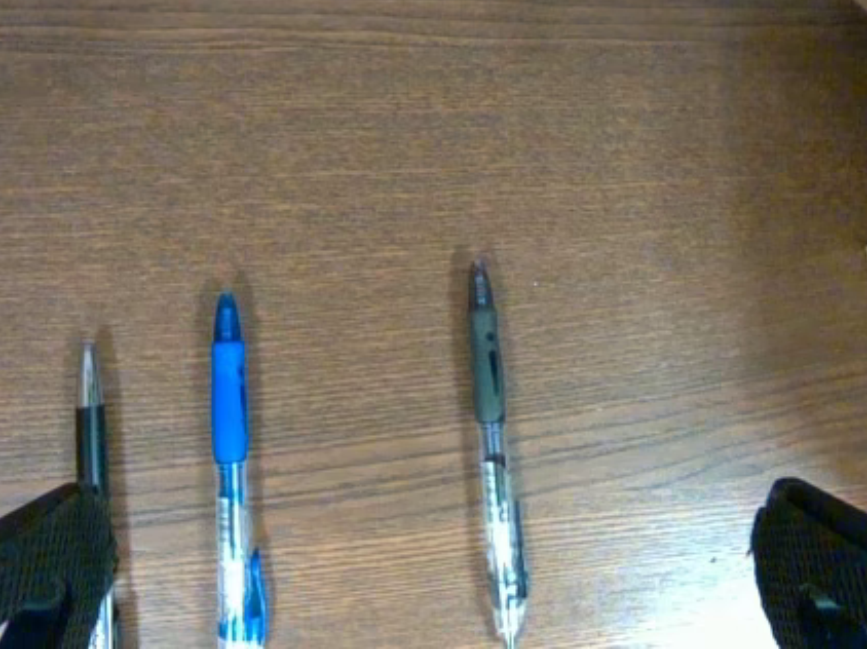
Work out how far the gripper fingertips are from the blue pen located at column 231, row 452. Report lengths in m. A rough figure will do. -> 0.15 m
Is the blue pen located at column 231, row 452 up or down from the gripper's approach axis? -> down
